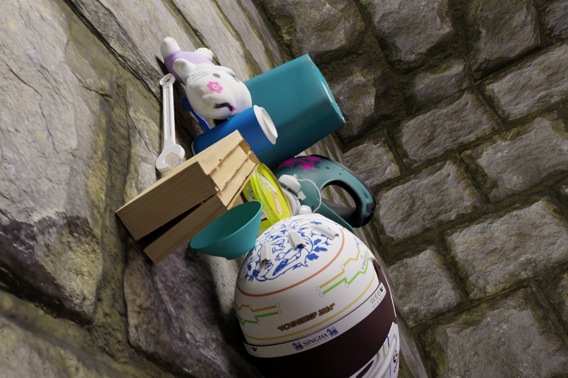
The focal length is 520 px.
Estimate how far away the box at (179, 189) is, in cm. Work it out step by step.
Edges: (133, 238), (253, 152)
Real size: about 20.6 cm
Apparent size = sqrt((253 - 133)^2 + (238 - 152)^2) = 148 px
Distance from the camera = focal length * real size / apparent size = 520 * 20.6 / 148 = 72.4 cm
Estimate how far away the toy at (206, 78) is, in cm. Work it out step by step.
Edges: (165, 37), (236, 114)
Real size: about 19.9 cm
Apparent size = sqrt((236 - 165)^2 + (114 - 37)^2) = 105 px
Distance from the camera = focal length * real size / apparent size = 520 * 19.9 / 105 = 98.6 cm
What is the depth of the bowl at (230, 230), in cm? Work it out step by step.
Edges: (196, 250), (261, 202)
Real size: about 11.8 cm
Apparent size = sqrt((261 - 196)^2 + (250 - 202)^2) = 81 px
Distance from the camera = focal length * real size / apparent size = 520 * 11.8 / 81 = 75.8 cm
